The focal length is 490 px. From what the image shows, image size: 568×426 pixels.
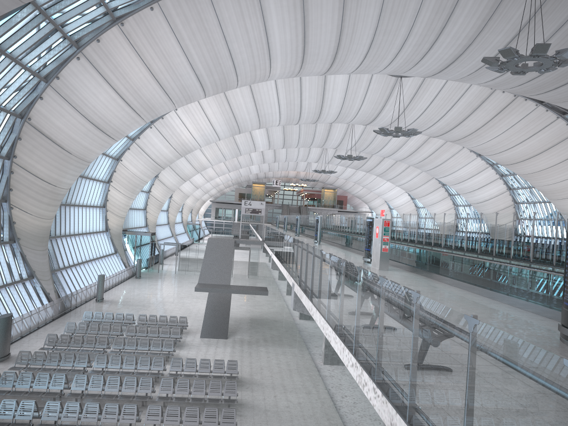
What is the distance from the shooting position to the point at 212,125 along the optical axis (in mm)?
44882

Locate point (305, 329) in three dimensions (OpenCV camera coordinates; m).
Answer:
(1.30, 7.09, 30.02)

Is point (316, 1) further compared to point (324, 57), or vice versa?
point (324, 57)

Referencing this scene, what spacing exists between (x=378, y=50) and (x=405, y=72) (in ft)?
17.5

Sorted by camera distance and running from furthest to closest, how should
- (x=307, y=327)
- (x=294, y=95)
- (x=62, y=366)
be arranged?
(x=294, y=95), (x=307, y=327), (x=62, y=366)

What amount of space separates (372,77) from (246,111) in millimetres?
11552

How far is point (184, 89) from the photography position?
28.5 metres

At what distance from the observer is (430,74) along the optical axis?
3358cm

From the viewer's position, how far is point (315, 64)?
99.2 feet

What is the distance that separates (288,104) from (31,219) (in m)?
24.5

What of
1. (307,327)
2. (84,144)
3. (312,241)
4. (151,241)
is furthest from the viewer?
(151,241)

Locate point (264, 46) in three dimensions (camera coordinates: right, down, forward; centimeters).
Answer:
(-108, -914, 2707)

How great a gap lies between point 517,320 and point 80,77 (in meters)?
22.9

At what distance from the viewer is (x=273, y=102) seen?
44177 millimetres

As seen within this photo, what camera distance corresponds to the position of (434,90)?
4316 centimetres

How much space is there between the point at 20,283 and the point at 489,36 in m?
29.2

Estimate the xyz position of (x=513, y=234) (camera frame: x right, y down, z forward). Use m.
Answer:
(6.51, 0.61, 13.95)

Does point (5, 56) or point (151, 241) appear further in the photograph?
point (151, 241)

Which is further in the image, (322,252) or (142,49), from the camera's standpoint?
(142,49)

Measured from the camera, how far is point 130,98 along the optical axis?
88.7 feet

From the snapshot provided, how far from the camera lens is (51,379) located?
1625 cm

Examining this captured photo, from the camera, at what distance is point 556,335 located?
7.95 metres

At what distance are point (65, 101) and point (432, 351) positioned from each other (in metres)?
25.7
